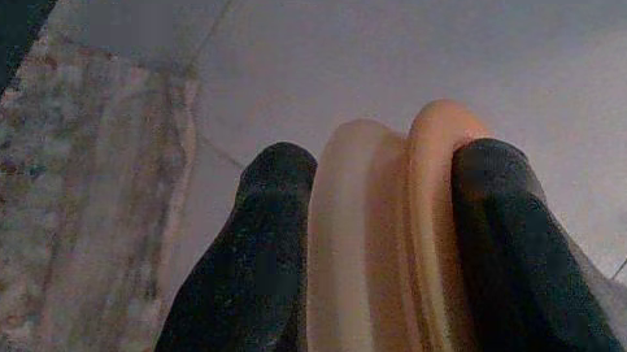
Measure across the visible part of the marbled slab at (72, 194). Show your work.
True size: about 41.9 cm
Opposite edges: (22, 347), (118, 58)
Size in the image = sqrt((118 - 22)^2 + (347 - 58)^2) = 305 px
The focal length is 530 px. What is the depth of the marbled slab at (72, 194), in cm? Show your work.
Distance = focal length * true size / size in the image = 530 * 41.9 / 305 = 72.8 cm
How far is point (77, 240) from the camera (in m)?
0.706
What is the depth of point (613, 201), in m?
0.652
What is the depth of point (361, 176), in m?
0.084
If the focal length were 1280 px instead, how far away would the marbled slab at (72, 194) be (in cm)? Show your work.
Distance = focal length * true size / size in the image = 1280 * 41.9 / 305 = 175.8 cm
